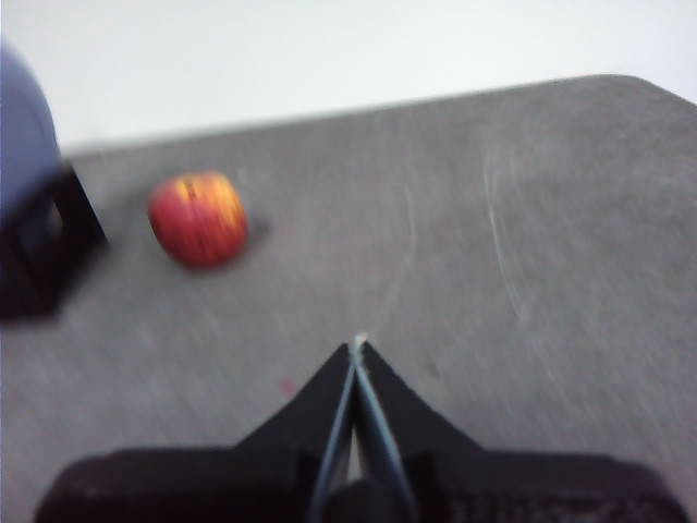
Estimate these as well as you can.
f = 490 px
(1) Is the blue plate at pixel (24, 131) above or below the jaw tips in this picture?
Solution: above
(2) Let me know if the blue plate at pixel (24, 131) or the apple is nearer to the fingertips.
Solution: the apple
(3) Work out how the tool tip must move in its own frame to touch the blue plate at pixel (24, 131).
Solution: left 264 mm, up 26 mm, forward 288 mm
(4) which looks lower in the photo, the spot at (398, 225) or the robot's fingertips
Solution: the robot's fingertips
